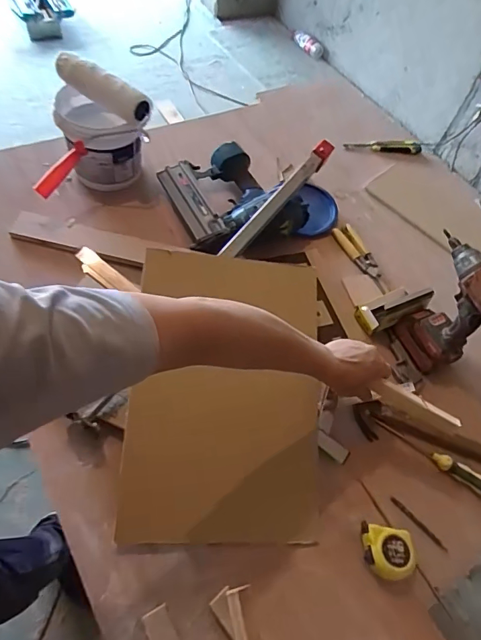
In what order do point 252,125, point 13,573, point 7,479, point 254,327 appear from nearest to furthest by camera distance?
point 254,327, point 13,573, point 252,125, point 7,479

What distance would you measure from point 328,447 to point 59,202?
0.71 m

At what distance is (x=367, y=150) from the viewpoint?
1.12 metres

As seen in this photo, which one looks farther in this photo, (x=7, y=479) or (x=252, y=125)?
(x=7, y=479)

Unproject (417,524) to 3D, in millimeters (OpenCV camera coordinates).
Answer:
(280, 324, 667)

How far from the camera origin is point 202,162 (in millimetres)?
1149

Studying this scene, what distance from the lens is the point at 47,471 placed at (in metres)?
0.63

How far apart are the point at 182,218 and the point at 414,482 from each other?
26.18 inches

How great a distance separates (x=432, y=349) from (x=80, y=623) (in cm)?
112.9

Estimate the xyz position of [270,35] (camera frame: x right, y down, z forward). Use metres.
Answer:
(0.163, -1.549, 2.294)

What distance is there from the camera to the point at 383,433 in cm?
72.5

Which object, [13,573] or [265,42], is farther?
[265,42]

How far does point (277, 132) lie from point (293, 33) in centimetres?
178.5

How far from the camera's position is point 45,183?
2.463 ft

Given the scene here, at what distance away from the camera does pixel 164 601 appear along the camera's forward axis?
22.51 inches

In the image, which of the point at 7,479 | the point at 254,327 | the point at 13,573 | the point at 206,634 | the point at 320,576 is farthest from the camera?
the point at 7,479

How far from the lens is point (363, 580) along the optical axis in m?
0.61

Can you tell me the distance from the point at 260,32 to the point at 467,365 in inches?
85.48

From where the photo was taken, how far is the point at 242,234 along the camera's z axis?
766mm

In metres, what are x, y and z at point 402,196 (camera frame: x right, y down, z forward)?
(0.415, -0.316, 1.081)

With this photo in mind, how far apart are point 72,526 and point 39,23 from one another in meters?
2.09

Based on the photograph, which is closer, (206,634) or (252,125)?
(206,634)

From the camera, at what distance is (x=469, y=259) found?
0.67m
